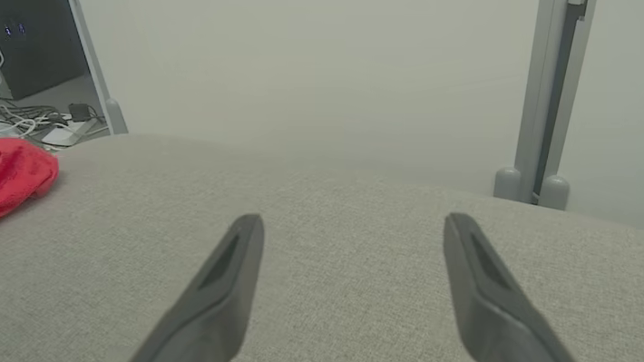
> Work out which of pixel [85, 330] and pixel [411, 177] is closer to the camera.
pixel [85, 330]
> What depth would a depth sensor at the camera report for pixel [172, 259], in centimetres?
35cm
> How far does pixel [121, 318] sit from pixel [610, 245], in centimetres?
36cm
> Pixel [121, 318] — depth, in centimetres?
30cm
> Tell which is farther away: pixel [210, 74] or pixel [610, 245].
pixel [210, 74]
